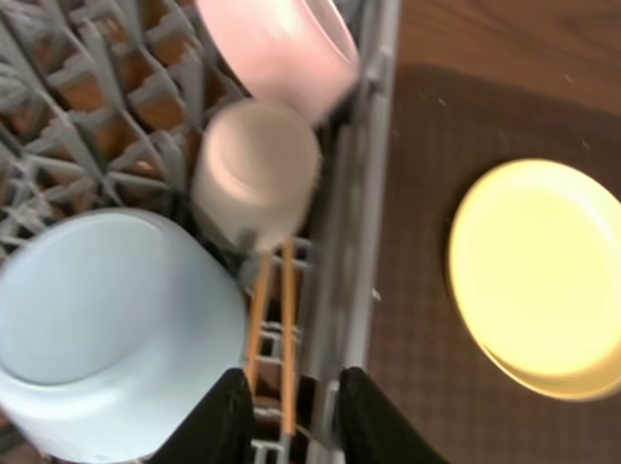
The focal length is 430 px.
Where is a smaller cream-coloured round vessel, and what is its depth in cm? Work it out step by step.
Pixel: (257, 172)
Opposite edges: (199, 160), (313, 189)
Size in pixels = sqrt((313 - 199)^2 + (189 - 160)^2) = 118 px
Actual size ≈ 6.0 cm
Distance from the camera = focal length * actual size / size in pixels = 430 * 6.0 / 118 = 21.9 cm
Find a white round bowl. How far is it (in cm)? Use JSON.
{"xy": [280, 48], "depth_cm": 23.9}
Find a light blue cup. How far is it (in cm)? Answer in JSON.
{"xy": [101, 336], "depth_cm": 16.8}
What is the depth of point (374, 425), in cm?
6.9
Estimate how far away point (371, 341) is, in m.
0.309
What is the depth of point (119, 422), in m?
0.162
